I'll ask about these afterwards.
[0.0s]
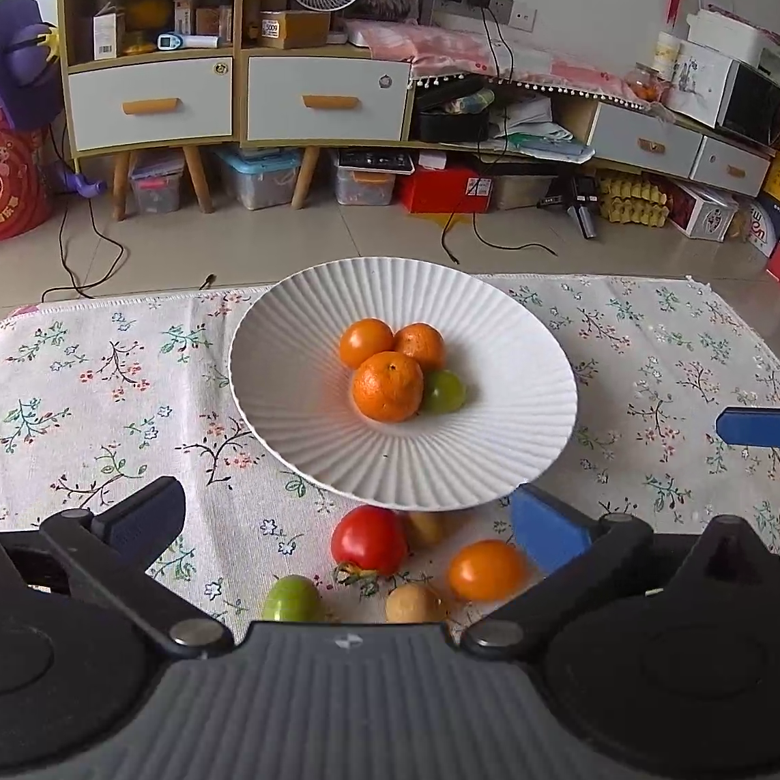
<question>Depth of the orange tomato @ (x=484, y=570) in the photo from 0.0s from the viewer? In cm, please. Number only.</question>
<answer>22.4</answer>
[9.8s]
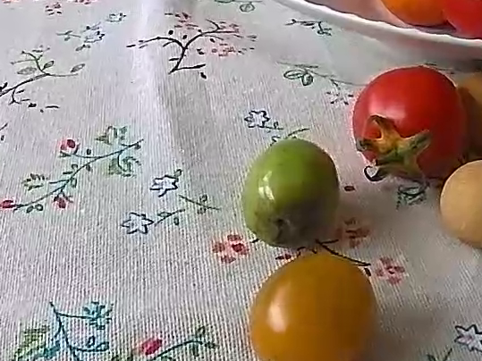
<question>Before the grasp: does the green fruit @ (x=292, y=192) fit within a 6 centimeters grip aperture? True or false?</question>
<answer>true</answer>
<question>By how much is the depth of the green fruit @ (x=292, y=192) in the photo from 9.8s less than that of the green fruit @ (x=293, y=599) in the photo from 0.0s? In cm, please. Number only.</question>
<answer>3.1</answer>
